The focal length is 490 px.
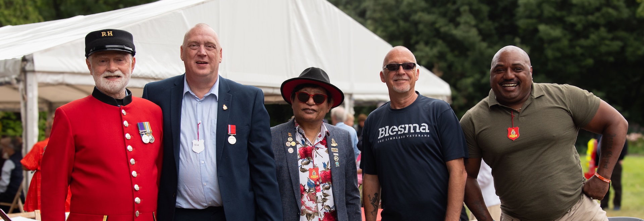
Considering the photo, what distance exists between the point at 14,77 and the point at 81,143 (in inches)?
119

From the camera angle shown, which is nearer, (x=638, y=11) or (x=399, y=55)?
(x=399, y=55)

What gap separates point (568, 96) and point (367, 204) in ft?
4.64

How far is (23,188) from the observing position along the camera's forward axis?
823 centimetres

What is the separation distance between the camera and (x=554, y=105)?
2990 mm

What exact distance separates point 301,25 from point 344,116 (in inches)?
58.1

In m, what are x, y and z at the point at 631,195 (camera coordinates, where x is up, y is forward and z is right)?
(-1.97, 11.26, 7.15)

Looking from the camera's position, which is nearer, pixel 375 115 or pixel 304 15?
pixel 375 115

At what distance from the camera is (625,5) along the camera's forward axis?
22.9 meters

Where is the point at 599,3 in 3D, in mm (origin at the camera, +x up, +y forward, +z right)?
(5085, 23047, 13166)

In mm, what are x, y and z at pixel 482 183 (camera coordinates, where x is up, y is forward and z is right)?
(-840, 5590, 1841)

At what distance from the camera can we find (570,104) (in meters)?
3.00

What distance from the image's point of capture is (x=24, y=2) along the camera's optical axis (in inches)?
663

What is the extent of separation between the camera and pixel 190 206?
2.55 metres

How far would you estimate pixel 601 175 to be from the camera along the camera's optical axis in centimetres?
300

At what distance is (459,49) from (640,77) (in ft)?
33.4

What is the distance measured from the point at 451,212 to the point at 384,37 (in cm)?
2446

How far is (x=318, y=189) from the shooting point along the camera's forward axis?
9.57ft

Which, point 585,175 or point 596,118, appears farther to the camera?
point 585,175

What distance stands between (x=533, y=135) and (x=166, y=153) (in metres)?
2.13

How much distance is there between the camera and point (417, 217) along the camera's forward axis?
9.12ft

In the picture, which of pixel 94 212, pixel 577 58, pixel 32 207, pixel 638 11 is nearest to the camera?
pixel 94 212

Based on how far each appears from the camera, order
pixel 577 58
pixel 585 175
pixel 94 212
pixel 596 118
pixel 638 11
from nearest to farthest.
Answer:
pixel 94 212, pixel 596 118, pixel 585 175, pixel 638 11, pixel 577 58
